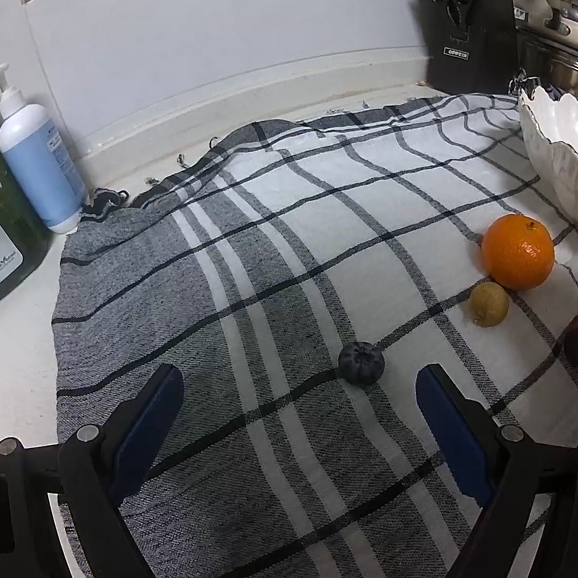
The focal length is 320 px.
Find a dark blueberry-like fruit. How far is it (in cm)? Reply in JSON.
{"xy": [361, 364], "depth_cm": 13.9}
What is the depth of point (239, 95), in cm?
33.0
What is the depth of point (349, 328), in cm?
16.6
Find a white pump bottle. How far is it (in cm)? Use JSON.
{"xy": [38, 164], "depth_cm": 20.8}
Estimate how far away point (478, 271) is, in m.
0.178
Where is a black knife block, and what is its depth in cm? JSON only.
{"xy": [474, 28], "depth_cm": 29.5}
